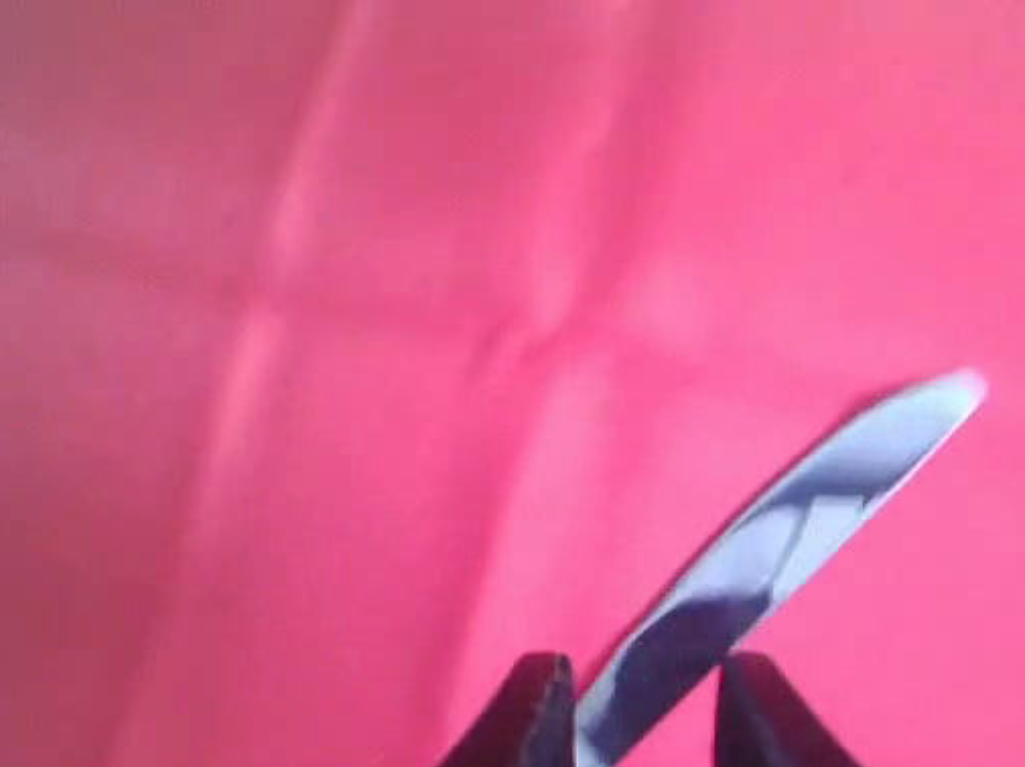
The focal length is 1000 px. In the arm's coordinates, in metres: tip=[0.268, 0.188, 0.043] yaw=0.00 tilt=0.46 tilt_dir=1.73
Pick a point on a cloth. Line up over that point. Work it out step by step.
Cloth: pixel (415, 315)
Spot straight below the gripper: (667, 670)
Error right in the image: about -0.050 m
Error up in the image: about 0.065 m
Image right, in the arm's axes = (cos(yaw), sin(yaw)) = (cos(0.00), sin(0.00)) = (1.000, 0.000)
Image up, in the arm's axes = (-sin(yaw), cos(yaw)) = (0.000, 1.000)
Move = error right * image right + error up * image up = -0.050 * (1.000, 0.000) + 0.065 * (0.000, 1.000) = (-0.050, 0.065) m
New position = tip + move = (0.268, 0.188) + (-0.050, 0.065) = (0.218, 0.253) m
Length of the move = sqrt((-0.050)^2 + 0.065^2) = 0.082 m
Lined up already (within 0.02 m)? 0.082 >= 0.02, so no
